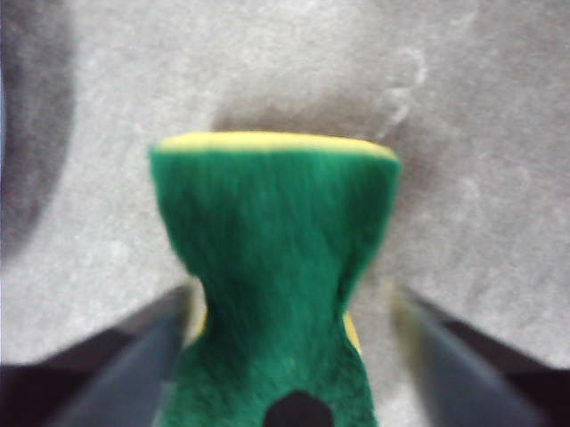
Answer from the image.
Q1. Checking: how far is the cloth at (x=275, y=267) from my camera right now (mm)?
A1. roughly 105 millimetres

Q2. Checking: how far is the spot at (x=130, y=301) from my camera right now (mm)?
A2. roughly 152 millimetres

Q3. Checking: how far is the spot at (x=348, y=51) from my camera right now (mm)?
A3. roughly 131 millimetres

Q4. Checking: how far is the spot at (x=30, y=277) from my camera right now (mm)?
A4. roughly 154 millimetres

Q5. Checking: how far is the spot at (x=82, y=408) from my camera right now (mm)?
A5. roughly 73 millimetres

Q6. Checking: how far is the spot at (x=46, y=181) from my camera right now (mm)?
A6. roughly 148 millimetres

